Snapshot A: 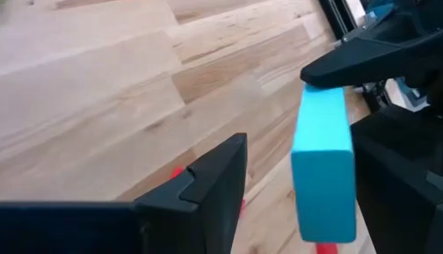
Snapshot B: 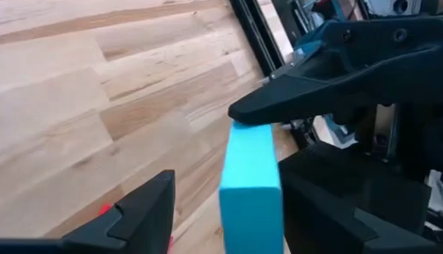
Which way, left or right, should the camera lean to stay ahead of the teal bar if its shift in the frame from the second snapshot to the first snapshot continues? right
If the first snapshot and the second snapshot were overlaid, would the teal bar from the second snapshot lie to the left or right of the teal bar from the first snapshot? left
